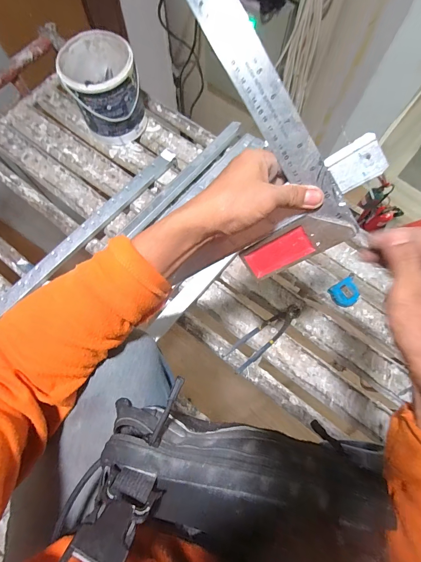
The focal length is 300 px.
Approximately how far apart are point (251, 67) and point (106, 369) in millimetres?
323

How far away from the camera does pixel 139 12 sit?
164.0cm

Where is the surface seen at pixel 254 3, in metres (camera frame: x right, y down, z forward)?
(0.201, -1.280, 1.369)

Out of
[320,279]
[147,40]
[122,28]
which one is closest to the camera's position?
[320,279]

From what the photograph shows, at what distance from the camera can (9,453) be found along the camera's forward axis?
0.218 m

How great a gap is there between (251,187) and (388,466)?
28.0 centimetres

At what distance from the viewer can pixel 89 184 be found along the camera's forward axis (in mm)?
843

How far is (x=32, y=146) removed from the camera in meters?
0.877

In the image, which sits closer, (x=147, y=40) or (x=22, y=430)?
(x=22, y=430)

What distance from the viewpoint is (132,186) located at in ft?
2.629

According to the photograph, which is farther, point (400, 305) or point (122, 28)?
point (122, 28)

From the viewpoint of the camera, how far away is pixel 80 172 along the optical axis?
2.808 ft

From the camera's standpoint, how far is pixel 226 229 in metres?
0.284

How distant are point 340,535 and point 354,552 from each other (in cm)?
1.1

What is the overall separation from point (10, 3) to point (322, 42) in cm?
136.4

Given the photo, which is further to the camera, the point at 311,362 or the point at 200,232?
the point at 311,362

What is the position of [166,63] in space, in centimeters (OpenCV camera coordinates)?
(-29.7, -146.3, 199.8)

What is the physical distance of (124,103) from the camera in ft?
2.521

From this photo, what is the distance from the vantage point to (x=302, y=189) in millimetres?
294

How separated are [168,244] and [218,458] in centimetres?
18.5

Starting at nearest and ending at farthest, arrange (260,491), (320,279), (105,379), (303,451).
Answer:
(260,491) → (303,451) → (105,379) → (320,279)

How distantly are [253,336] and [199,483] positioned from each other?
501mm

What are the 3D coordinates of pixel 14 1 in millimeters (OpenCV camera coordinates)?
(-815, -1164, 1235)
